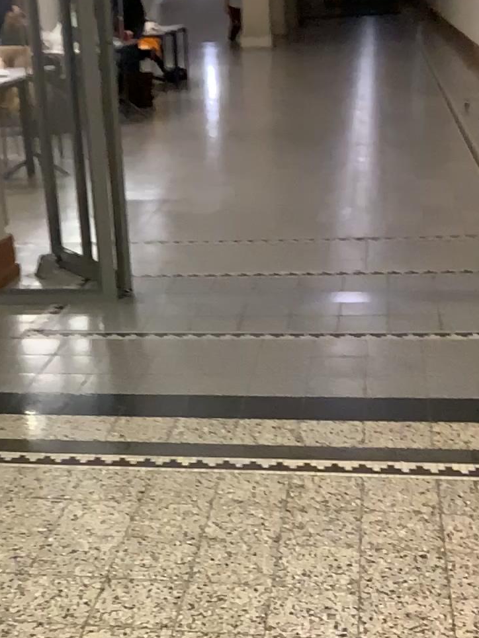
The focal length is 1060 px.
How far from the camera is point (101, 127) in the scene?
15.1 feet

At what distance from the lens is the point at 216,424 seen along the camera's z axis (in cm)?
336

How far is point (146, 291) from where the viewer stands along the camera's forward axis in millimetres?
4713

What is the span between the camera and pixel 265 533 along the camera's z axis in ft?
8.82

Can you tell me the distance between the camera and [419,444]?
319 cm

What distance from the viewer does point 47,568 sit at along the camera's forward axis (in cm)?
254

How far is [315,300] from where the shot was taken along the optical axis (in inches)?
178

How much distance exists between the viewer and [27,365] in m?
3.94

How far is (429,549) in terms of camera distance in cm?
260
